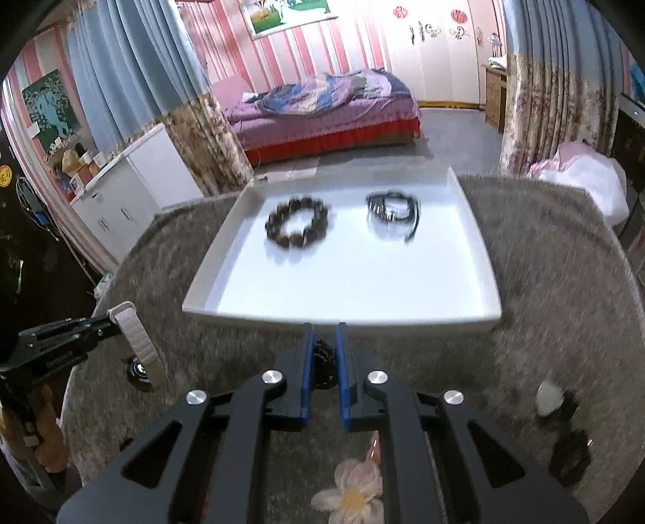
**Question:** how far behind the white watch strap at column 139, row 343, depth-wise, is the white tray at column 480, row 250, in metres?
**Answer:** 0.06 m

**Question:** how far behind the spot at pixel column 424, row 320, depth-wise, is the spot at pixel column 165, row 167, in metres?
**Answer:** 0.83 m

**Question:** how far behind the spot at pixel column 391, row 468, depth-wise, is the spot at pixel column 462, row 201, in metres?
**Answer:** 0.22 m

